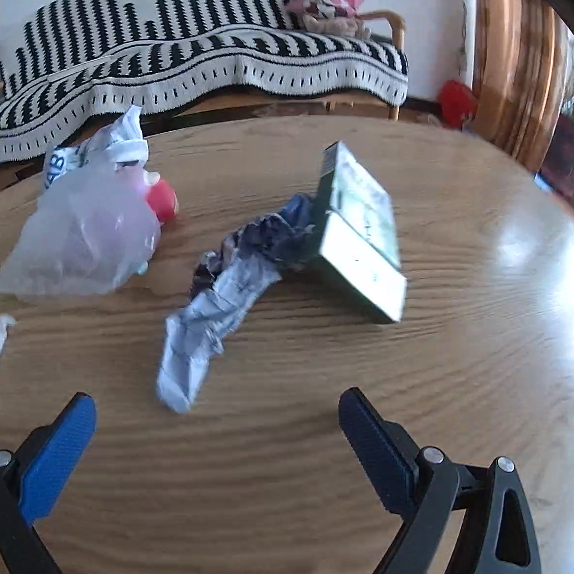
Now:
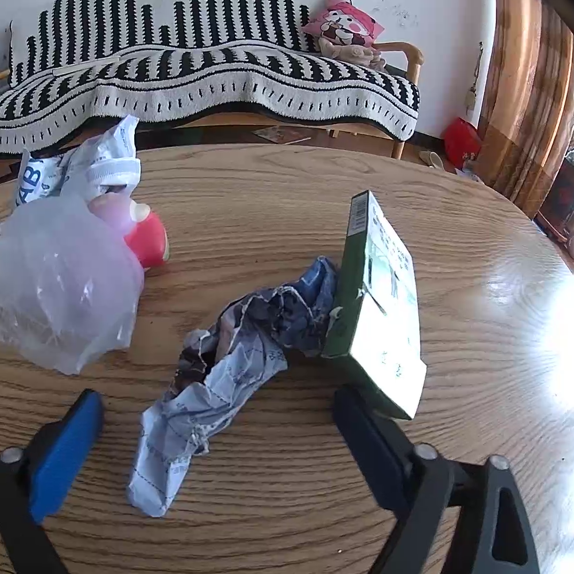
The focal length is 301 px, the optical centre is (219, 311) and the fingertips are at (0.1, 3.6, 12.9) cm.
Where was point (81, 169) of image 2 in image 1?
[97, 153]
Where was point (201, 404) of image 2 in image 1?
[212, 307]
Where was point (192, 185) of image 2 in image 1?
[195, 159]
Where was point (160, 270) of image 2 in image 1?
[173, 224]
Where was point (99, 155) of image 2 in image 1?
[113, 139]
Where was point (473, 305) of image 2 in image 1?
[456, 234]
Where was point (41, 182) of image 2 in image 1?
[65, 167]
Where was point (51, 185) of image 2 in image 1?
[75, 169]
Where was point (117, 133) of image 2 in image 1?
[125, 120]
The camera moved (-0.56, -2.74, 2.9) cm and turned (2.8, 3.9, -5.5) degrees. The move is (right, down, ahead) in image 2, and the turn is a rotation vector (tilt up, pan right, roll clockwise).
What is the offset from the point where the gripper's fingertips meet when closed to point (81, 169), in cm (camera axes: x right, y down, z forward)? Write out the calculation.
Same point in image 1: (97, 153)
Lens distortion: too large to triangulate
Depth by eye ≈ 14.1 cm
Right of the camera ≈ -7.7 cm
Down from the camera ≈ -7.9 cm
From the fingertips = (right, down, depth) − fingertips = (-7.7, -7.9, 14.1) − (0.1, 3.6, 12.9) = (-7.8, -11.5, 1.2) cm
If I closed now, would that point be between the fingertips? no
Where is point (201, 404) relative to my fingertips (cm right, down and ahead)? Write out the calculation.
Same point in image 1: (212, 307)
Lens distortion: small
Corrected for the turn = (212, 307) rotated by (-2.8, -3.9, 5.5) degrees = (191, 320)
Disparity in y = 320 − 404 = -84 px
Pixels from centre = 320 − 311 = 9 px
Depth = (focal length × move down − pixels from centre × move ahead) / disparity = (301 × (-2.74) − 9 × 2.9) / (-84) = (-824.74 − 26.1) / (-84) = -850.84 / (-84) = 10.1 cm
Right of the camera = (x − centre x) × depth / focal length = (201 − 219) × 10.1 / 301 = -0.6 cm
Down from the camera = (y − centre y) × depth / focal length = (404 − 311) × 10.1 / 301 = 3.1 cm
From the fingertips = (right, down, depth) − fingertips = (-0.6, 3.1, 10.1) − (0.1, 3.6, 12.9) = (-0.7, -0.5, -2.8) cm
If I closed now, would that point be between the fingertips? maybe
